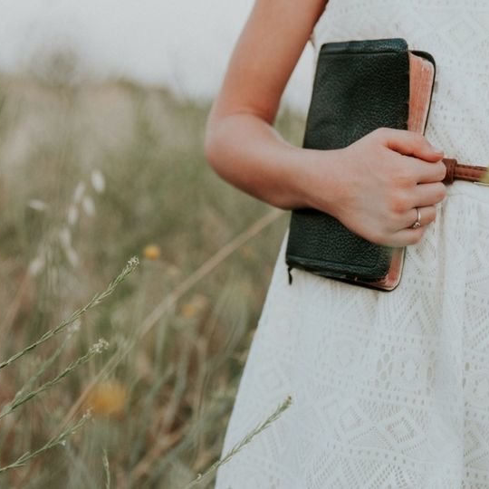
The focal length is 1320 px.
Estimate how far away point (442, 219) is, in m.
1.174
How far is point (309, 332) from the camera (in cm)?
123.9
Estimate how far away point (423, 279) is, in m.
1.175
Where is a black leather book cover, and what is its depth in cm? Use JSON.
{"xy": [336, 125], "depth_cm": 119.5}
